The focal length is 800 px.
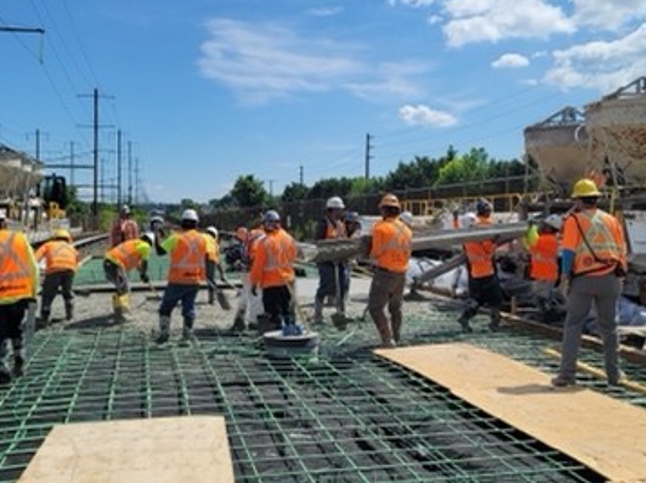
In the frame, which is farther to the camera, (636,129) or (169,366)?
(636,129)

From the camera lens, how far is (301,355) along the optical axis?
25.8ft

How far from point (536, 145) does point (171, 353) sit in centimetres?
943

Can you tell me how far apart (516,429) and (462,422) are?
44cm

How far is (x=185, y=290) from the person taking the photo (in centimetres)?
929

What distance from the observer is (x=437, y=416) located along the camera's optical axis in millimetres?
5608

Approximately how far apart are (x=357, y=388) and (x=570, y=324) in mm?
1749

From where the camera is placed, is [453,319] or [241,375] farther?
[453,319]

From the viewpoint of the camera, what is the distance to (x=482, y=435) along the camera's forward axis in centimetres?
515

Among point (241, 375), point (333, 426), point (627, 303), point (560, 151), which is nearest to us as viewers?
point (333, 426)

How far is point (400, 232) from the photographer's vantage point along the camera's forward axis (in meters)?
8.14

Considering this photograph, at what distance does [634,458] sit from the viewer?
14.4 ft

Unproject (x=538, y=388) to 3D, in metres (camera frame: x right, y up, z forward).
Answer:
(1.63, -1.10, 6.15)

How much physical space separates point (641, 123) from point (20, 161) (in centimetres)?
1577

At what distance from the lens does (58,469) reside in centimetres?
435

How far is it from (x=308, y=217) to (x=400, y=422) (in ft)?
104

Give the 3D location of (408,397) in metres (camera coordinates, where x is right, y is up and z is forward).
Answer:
(0.65, -1.19, 6.22)

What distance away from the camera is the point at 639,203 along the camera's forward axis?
11.3m

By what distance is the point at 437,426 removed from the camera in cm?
543

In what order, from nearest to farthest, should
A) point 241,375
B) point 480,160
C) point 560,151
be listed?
point 241,375
point 560,151
point 480,160

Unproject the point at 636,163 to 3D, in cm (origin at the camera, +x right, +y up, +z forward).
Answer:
(459, 115, 1177)

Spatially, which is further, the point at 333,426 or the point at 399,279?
the point at 399,279

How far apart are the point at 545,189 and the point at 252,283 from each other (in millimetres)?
8840
